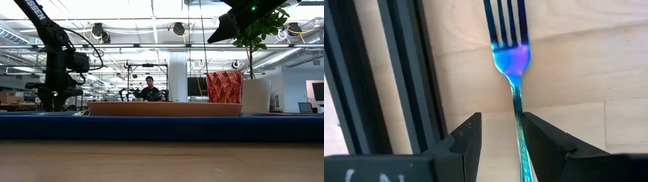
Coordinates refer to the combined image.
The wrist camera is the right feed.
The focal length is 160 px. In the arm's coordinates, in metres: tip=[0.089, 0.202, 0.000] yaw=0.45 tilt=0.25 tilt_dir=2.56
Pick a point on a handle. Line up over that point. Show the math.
Handle: pixel (523, 151)
Where the gripper would land: (504, 110)
Offset right in the image ≈ 0.017 m
Offset up in the image ≈ -0.030 m
Image right, in the arm's axes = (cos(yaw), sin(yaw)) = (cos(0.45), sin(0.45)) = (0.900, 0.435)
Image up, in the arm's axes = (-sin(yaw), cos(yaw)) = (-0.435, 0.900)
Move = offset right × image right + offset up × image up = 0.017 × (0.900, 0.435) + (-0.030) × (-0.435, 0.900) = (0.028, -0.020) m
New position = tip + move = (0.089, 0.202) + (0.028, -0.020) = (0.117, 0.182) m
Length of the move = √(0.028² + (-0.020)²) = 0.034 m
Already lined up (within 0.02 m)? 0.034 ≥ 0.02, so no
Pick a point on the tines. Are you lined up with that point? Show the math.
Tines: pixel (511, 21)
Where the gripper would land: (504, 110)
Offset right in the image ≈ 0.006 m
Offset up in the image ≈ 0.069 m
Image right, in the arm's axes = (cos(yaw), sin(yaw)) = (cos(0.45), sin(0.45)) = (0.900, 0.435)
Image up, in the arm's axes = (-sin(yaw), cos(yaw)) = (-0.435, 0.900)
Move = offset right × image right + offset up × image up = 0.006 × (0.900, 0.435) + 0.069 × (-0.435, 0.900) = (-0.025, 0.065) m
New position = tip + move = (0.089, 0.202) + (-0.025, 0.065) = (0.064, 0.267) m
Length of the move = √((-0.025)² + 0.065²) = 0.070 m
Lined up (within 0.02 m)? 0.070 ≥ 0.02, so no
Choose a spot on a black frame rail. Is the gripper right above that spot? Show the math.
Black frame rail: pixel (400, 76)
Where the gripper would land: (504, 110)
Offset right in the image ≈ -0.084 m
Offset up in the image ≈ 0.029 m
Image right, in the arm's axes = (cos(yaw), sin(yaw)) = (cos(0.45), sin(0.45)) = (0.900, 0.435)
Image up, in the arm's axes = (-sin(yaw), cos(yaw)) = (-0.435, 0.900)
Move = offset right × image right + offset up × image up = -0.084 × (0.900, 0.435) + 0.029 × (-0.435, 0.900) = (-0.088, -0.010) m
New position = tip + move = (0.089, 0.202) + (-0.088, -0.010) = (0.001, 0.192) m
Length of the move = √((-0.088)² + (-0.010)²) = 0.089 m
Lined up (within 0.02 m)? 0.089 ≥ 0.02, so no
